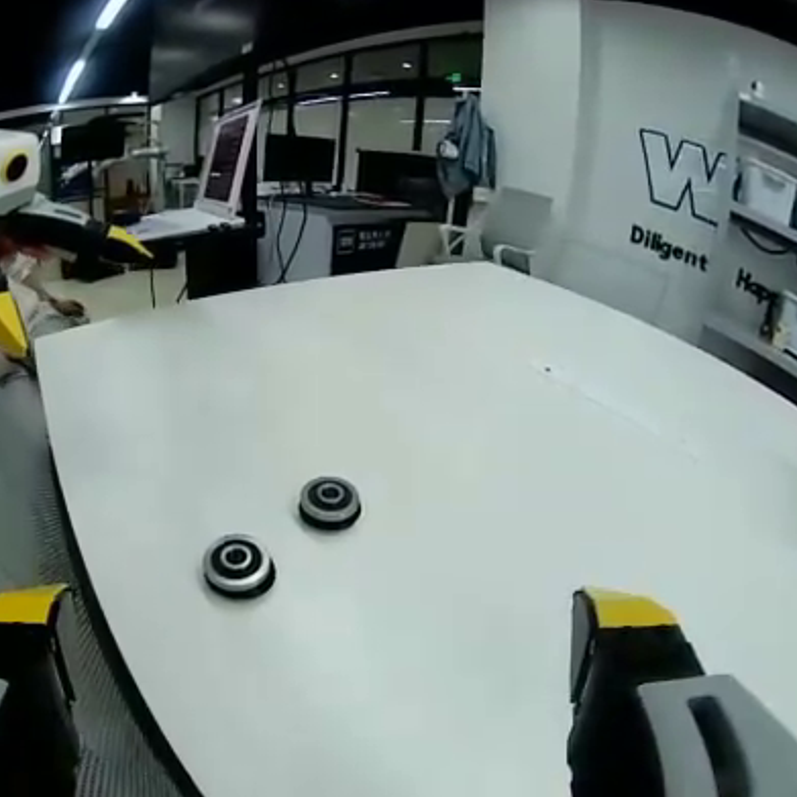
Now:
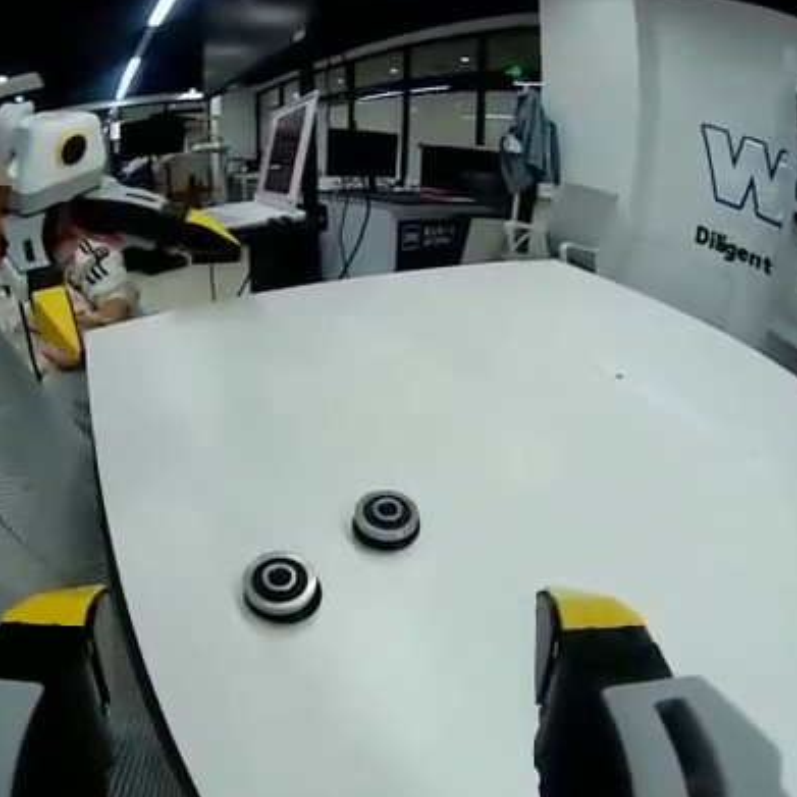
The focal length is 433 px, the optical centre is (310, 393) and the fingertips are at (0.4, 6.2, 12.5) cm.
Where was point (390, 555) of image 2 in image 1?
[334, 534]
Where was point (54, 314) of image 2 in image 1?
[5, 319]
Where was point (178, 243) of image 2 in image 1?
[101, 256]
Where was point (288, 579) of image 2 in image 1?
[244, 559]
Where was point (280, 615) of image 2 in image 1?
[238, 591]
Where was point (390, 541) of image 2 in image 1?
[333, 521]
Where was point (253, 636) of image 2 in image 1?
[214, 612]
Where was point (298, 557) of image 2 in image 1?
[252, 539]
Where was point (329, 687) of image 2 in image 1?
[288, 656]
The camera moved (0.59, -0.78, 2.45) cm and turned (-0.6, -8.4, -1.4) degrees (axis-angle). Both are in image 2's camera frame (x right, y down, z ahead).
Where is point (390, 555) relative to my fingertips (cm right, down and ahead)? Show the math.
Match in image 1: (334, 534)
Lens distortion: too large to triangulate
Depth ≈ 26.0 cm
Right of the camera ≈ 5.1 cm
Down from the camera ≈ 10.4 cm
From the fingertips = (right, down, depth) − fingertips = (5.1, 10.4, 26.0) − (0.4, 6.2, 12.5) = (4.7, 4.2, 13.5) cm
If I closed now, would that point be between the fingertips? no
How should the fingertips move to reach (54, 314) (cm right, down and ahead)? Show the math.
Match in image 1: (5, 319)
Lens distortion: too large to triangulate
Depth ≈ 21.0 cm
Right of the camera ≈ -14.4 cm
Down from the camera ≈ -4.4 cm
From the fingertips = (right, down, depth) − fingertips = (-14.4, -4.4, 21.0) − (0.4, 6.2, 12.5) = (-14.8, -10.6, 8.5) cm
If I closed now, would that point be between the fingertips? no
